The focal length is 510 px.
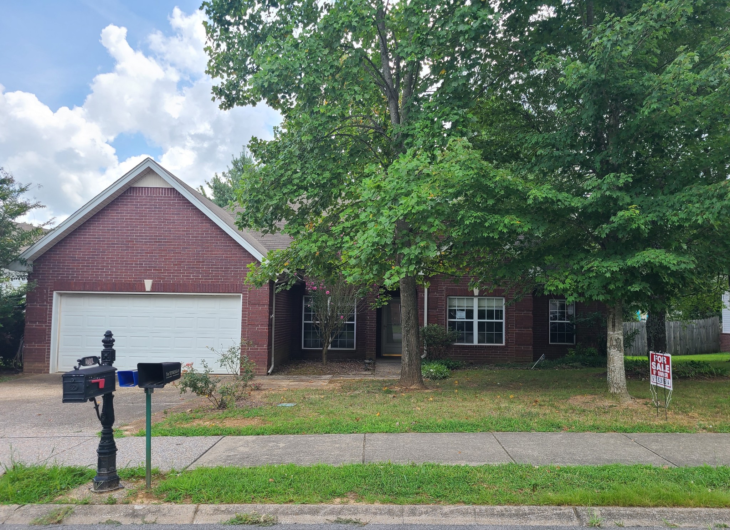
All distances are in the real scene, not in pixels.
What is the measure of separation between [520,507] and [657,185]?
695cm

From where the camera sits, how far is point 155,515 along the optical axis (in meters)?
4.62

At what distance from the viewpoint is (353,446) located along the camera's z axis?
654cm

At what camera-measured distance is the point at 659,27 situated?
26.2 feet

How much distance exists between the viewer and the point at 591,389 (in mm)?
10727

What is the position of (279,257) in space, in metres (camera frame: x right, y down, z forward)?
(-1.89, -0.16, 11.27)

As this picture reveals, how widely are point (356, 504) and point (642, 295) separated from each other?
274 inches

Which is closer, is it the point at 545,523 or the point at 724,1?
the point at 545,523

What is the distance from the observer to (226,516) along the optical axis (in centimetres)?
459

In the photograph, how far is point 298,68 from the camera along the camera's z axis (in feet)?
32.0

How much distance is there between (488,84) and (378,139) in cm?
271

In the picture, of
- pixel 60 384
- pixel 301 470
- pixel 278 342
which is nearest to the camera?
pixel 301 470

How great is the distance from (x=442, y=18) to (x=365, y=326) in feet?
32.8

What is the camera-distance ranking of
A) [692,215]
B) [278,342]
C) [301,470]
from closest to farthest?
[301,470] → [692,215] → [278,342]

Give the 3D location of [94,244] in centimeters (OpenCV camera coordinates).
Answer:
(-734, -57, 1372)

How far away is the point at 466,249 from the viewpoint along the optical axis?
1007cm

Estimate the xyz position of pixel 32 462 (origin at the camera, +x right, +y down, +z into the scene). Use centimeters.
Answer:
(-390, 232, 595)

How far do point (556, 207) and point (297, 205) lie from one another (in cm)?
1125

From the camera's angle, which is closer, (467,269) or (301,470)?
(301,470)

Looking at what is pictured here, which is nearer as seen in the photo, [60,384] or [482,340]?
[60,384]

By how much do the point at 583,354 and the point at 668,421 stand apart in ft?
28.2

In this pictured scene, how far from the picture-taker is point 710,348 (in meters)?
22.8

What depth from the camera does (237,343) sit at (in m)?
13.6
